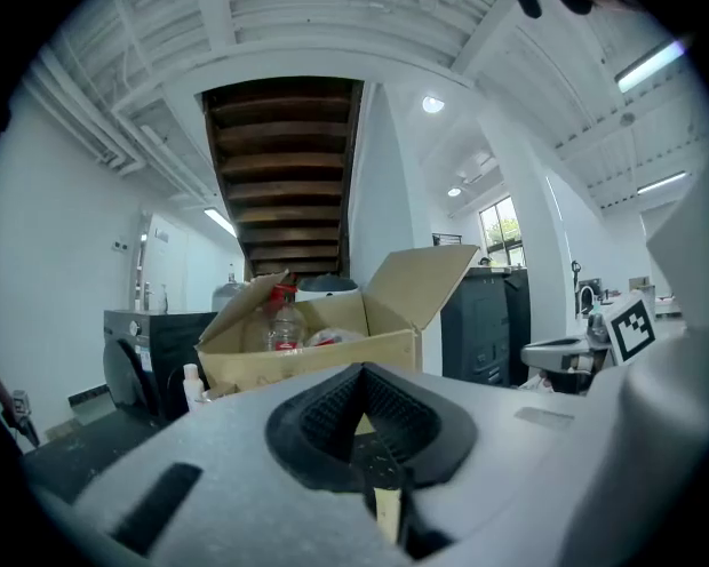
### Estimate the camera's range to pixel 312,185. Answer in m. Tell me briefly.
Around 1.54 metres.

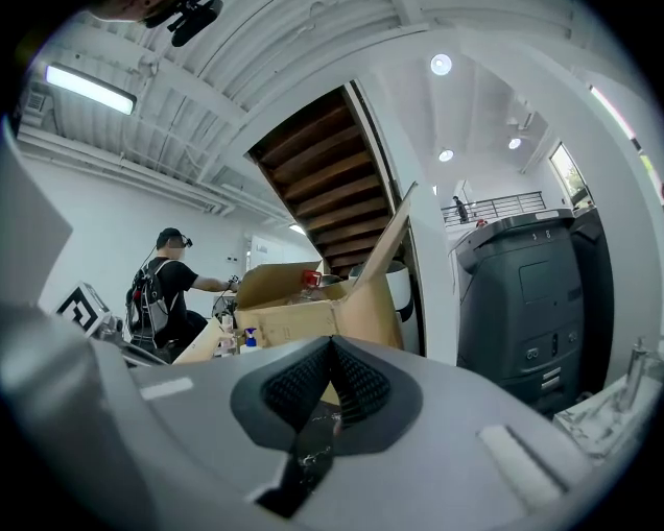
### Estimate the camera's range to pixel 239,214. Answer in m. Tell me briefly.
Around 2.64 metres.

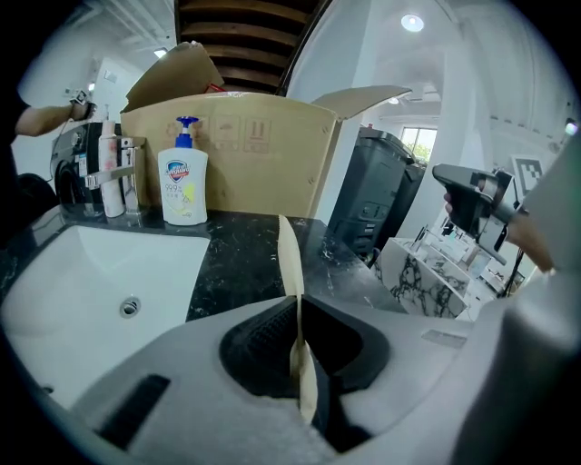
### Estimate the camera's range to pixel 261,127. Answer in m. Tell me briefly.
Around 0.23 metres.

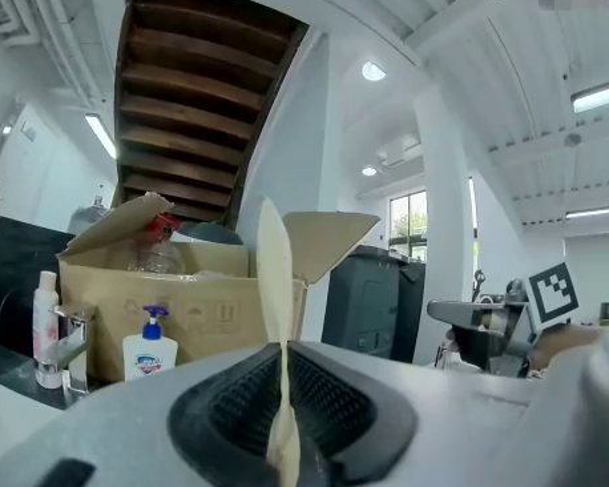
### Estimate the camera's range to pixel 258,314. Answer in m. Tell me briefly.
Around 0.38 metres.

